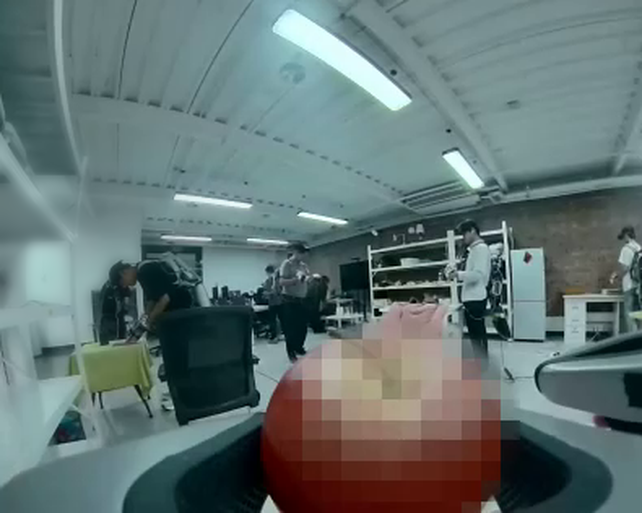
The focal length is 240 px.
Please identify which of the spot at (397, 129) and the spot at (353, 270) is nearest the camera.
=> the spot at (397, 129)
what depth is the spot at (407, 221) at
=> about 5.32m
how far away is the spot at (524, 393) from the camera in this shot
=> about 1.43m
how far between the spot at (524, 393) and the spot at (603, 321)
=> about 2.92m
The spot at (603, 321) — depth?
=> about 2.22m
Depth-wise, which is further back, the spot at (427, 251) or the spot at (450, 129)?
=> the spot at (427, 251)
